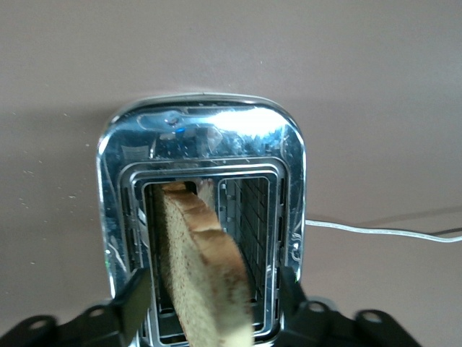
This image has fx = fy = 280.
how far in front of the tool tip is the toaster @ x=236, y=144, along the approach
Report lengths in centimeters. 3.6 cm more.
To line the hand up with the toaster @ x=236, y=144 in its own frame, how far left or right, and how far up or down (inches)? Move the gripper 0.5 in right and 3.0 in up.
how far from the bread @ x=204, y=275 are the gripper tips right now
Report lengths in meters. 0.029 m in a straight line.
